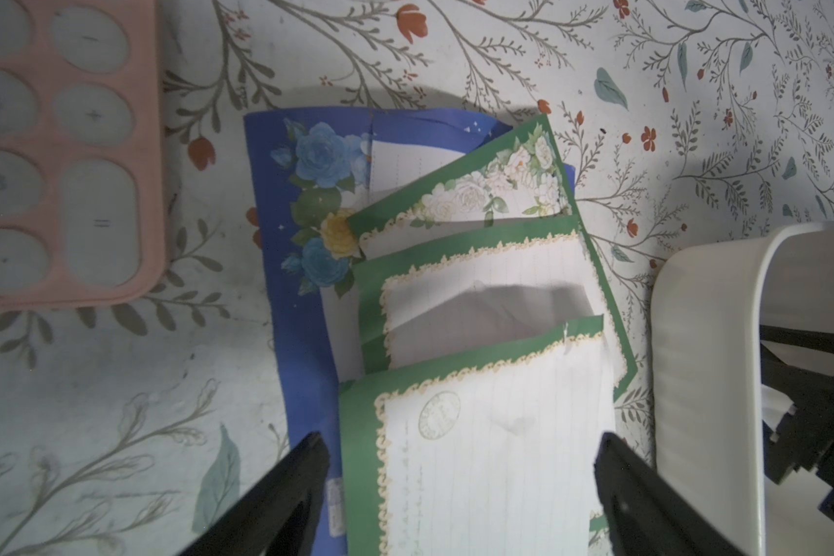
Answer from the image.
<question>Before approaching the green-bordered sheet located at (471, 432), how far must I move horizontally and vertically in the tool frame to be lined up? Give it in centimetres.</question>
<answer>Go 0.5 cm to the right and 3.7 cm down.</answer>
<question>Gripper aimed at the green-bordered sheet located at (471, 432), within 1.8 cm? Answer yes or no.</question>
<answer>No.</answer>
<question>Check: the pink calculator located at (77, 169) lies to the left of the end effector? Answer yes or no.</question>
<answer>Yes.</answer>
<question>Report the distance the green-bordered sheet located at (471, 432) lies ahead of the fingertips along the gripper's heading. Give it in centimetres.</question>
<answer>The green-bordered sheet located at (471, 432): 3.3 cm.</answer>
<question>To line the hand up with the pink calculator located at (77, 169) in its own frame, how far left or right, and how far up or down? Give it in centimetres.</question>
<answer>The sideways and vertical offset from the gripper's axis to the pink calculator located at (77, 169) is 11.1 cm to the left and 6.8 cm up.</answer>
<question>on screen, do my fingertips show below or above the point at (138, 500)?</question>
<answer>In the camera image, the fingertips are above the point at (138, 500).</answer>
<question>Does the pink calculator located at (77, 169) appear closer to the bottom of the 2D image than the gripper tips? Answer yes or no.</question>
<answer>No.</answer>
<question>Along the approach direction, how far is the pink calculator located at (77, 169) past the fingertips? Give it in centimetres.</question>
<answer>About 3.4 cm, forward only.</answer>
